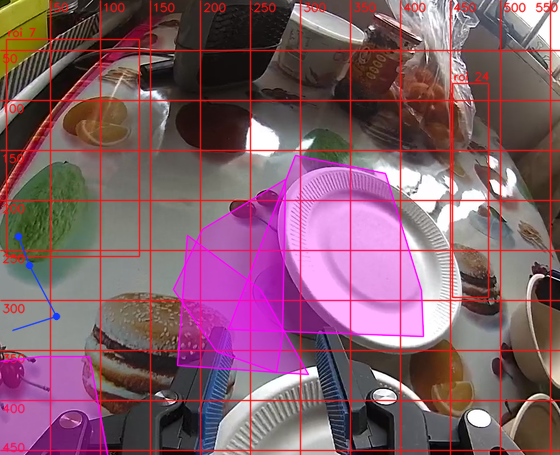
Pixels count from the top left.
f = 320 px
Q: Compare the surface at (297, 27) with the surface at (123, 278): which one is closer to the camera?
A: the surface at (123, 278)
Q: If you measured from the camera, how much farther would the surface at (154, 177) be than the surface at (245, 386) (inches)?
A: ~2.5 inches
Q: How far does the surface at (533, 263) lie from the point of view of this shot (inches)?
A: ~14.2 inches
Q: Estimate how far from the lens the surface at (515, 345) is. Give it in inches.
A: ~9.5 inches
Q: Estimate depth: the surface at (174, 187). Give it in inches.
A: ~9.4 inches
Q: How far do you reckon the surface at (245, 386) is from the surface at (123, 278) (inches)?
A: ~4.1 inches
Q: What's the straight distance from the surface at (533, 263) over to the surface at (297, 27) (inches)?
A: ~18.2 inches
